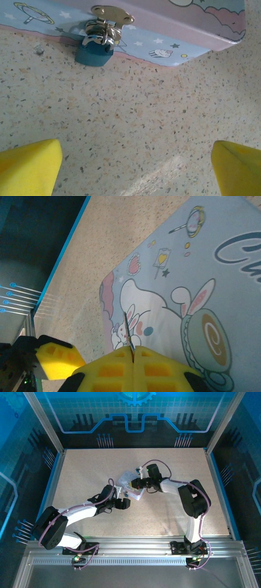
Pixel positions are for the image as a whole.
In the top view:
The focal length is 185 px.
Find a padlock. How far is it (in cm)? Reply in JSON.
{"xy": [94, 53], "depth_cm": 13.0}
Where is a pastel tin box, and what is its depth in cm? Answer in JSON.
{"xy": [181, 11], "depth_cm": 10.0}
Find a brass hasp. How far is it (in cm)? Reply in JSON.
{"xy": [112, 15], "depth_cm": 9.8}
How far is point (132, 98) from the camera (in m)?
0.161
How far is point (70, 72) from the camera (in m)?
0.145
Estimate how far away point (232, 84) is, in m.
0.211
